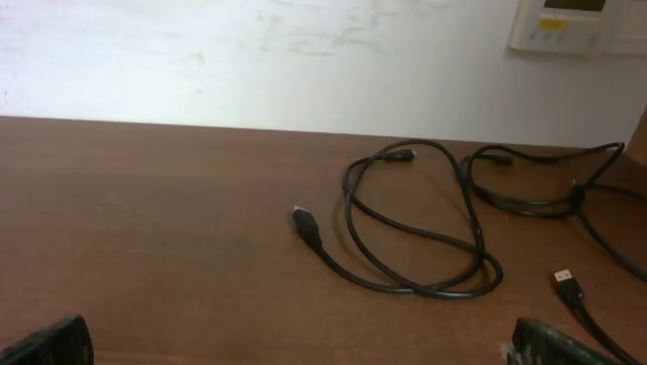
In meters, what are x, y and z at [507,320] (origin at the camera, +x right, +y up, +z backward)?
(0.144, -0.108, -0.343)

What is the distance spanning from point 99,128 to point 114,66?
8.6 cm

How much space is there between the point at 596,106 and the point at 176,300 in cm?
64.7

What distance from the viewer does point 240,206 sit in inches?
17.36

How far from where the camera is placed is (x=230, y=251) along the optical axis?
378 millimetres

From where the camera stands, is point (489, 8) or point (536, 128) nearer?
point (489, 8)

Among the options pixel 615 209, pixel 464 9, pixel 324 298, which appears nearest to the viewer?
pixel 324 298

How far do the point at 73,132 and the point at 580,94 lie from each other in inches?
28.11

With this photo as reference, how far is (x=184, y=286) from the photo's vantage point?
0.335 metres

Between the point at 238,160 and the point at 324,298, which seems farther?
the point at 238,160

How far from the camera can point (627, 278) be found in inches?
16.11

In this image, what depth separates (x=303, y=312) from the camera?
1.069ft

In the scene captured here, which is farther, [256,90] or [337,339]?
[256,90]

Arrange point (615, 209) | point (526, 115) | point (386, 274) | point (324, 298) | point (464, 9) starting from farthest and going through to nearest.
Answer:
point (526, 115) > point (464, 9) > point (615, 209) > point (386, 274) > point (324, 298)

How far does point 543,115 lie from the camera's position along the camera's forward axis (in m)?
0.653

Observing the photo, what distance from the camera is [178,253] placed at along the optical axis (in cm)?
36.9

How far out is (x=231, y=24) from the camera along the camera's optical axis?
544 mm

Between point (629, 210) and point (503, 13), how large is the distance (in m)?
0.288

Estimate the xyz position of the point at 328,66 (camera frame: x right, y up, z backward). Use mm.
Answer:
(6, 157, -585)

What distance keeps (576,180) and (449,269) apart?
301 millimetres

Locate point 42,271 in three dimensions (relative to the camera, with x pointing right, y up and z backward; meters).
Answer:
(-0.225, -0.072, -0.330)

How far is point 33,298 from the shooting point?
307mm

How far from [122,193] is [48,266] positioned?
0.388 feet
